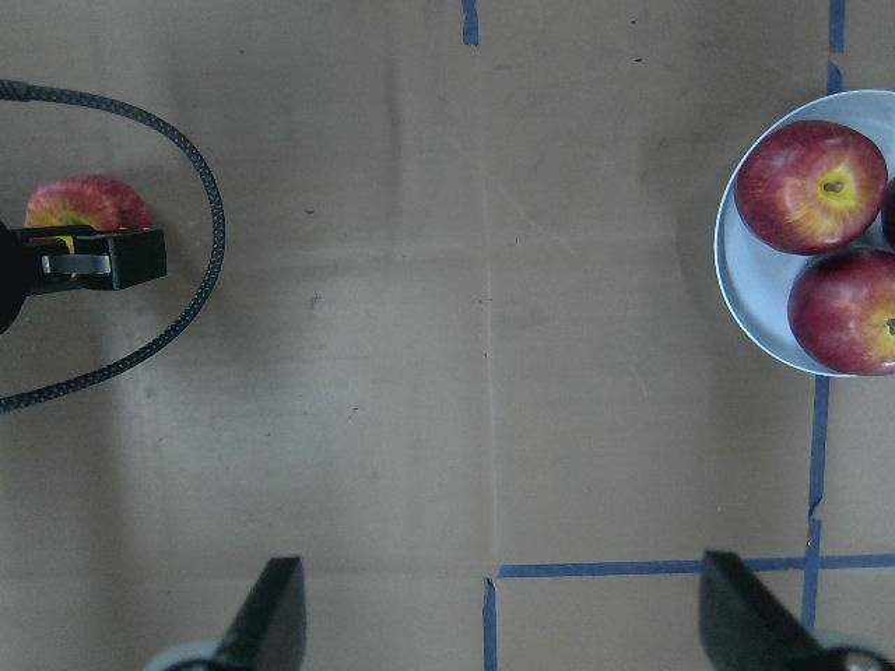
(1) If someone looks at this photo as it is, which side, left or right, should they search for the darker apple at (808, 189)?
Solution: right
(2) Which side of the gripper, from the camera's view, would a correct description put the darker apple on, right or left?
Solution: right
(3) Say the plate at (757, 276) is blown rightward. Does it drift toward the middle or the edge of the image?
Solution: the edge
